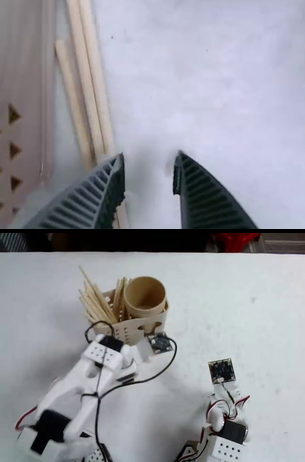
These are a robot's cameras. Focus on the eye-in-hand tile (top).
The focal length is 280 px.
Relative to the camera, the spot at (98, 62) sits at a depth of 14.3cm.
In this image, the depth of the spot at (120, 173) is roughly 12.3cm.
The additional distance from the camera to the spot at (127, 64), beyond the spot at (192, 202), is 4.6cm.
